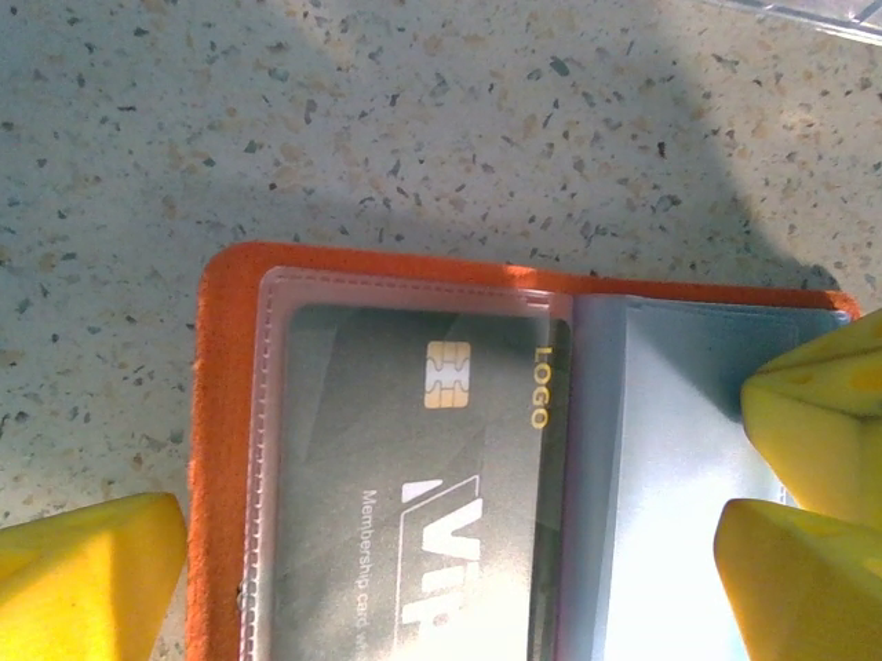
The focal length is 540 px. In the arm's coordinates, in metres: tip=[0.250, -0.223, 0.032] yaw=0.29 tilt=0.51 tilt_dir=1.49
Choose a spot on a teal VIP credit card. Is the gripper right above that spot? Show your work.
Teal VIP credit card: pixel (421, 471)
Going straight down, the gripper lands at: (446, 523)
Offset right in the image ≈ -0.004 m
Offset up in the image ≈ 0.010 m
Image right, in the arm's axes = (cos(yaw), sin(yaw)) = (cos(0.29), sin(0.29)) = (0.958, 0.286)
Image up, in the arm's axes = (-sin(yaw), cos(yaw)) = (-0.286, 0.958)
Move = offset right × image right + offset up × image up = -0.004 × (0.958, 0.286) + 0.010 × (-0.286, 0.958) = (-0.007, 0.008) m
New position = tip + move = (0.250, -0.223) + (-0.007, 0.008) = (0.243, -0.215) m
Distance to move = √((-0.007)² + 0.008²) = 0.011 m
Lined up (within 0.02 m)? 0.011 < 0.02, so yes
